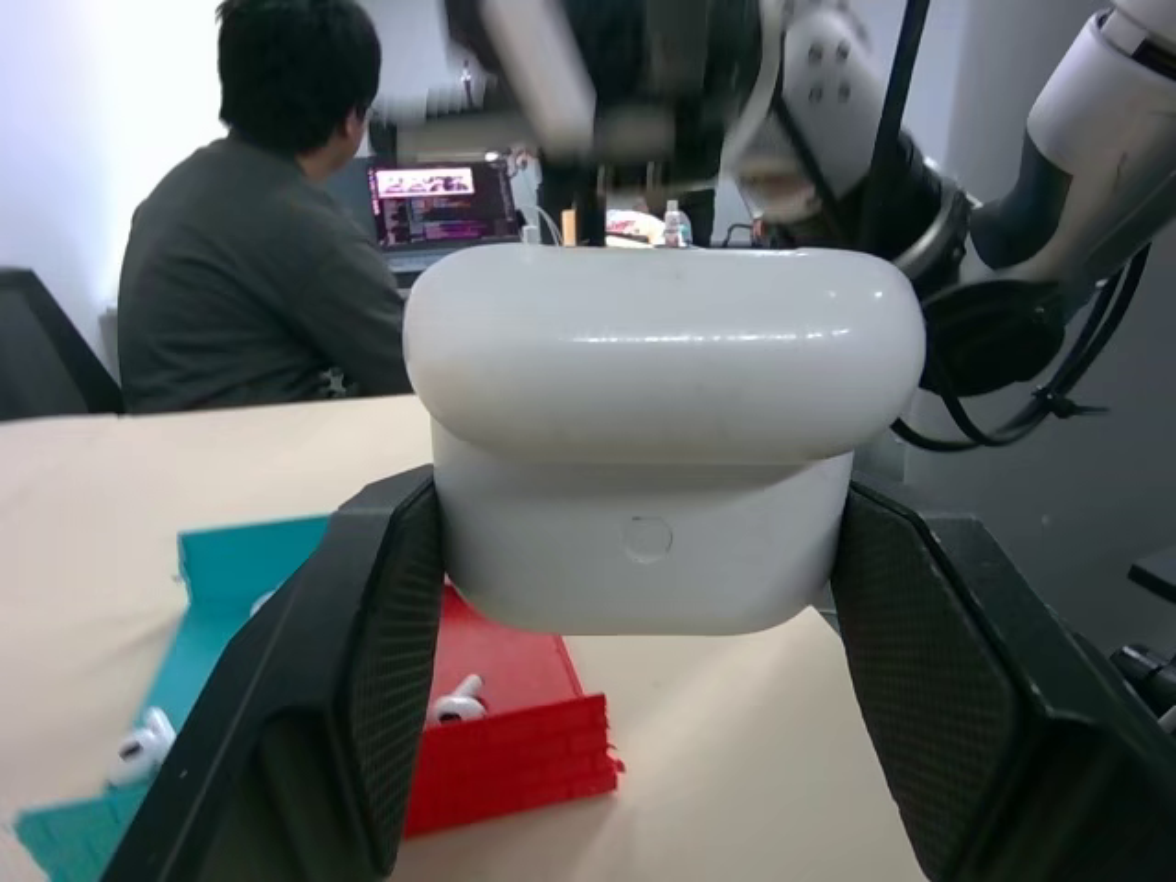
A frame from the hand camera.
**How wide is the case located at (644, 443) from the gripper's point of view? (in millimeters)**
50 mm.

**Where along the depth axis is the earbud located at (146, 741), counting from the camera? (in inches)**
8.9 in.

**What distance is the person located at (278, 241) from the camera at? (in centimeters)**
85.9 cm.

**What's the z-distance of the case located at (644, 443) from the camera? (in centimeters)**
7.6 cm.

